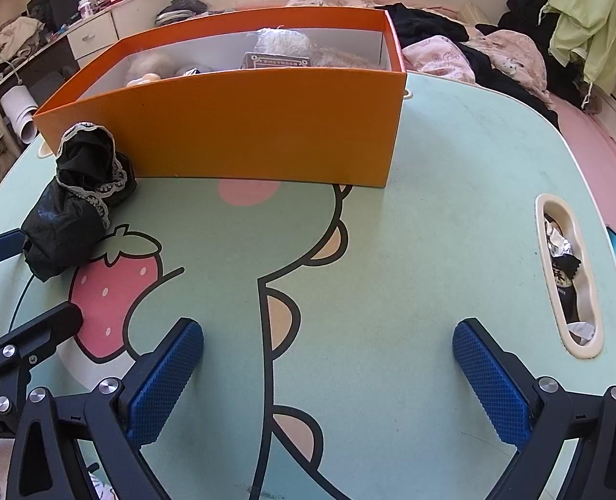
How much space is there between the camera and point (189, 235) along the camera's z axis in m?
0.139

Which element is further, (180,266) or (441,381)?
(180,266)

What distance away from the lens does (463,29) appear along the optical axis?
602 mm

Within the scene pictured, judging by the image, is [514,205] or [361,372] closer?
[361,372]

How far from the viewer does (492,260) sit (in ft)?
0.404

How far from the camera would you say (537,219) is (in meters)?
0.133

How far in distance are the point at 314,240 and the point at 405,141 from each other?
3.63 inches

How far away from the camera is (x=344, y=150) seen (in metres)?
0.133

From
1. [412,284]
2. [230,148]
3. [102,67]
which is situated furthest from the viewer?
[102,67]

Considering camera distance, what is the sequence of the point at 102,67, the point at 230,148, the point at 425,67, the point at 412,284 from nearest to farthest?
the point at 412,284 < the point at 230,148 < the point at 102,67 < the point at 425,67

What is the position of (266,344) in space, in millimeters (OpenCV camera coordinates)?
(-16, 36, 110)

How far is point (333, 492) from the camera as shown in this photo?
8.0 cm

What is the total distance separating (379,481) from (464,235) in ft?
0.376

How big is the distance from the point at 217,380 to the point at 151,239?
0.079 m

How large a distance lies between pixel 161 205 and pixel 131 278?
0.045 meters

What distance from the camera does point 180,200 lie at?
152 mm

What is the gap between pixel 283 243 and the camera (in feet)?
0.437

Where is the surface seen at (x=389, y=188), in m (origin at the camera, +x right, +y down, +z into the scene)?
(0.042, -0.032, 0.147)

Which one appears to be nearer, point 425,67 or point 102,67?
point 102,67

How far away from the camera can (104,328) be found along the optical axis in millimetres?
114

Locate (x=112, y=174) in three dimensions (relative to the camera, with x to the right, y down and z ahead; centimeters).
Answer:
(-10.5, -3.9, 13.3)

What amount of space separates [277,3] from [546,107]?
1152mm

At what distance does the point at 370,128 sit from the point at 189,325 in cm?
10.8
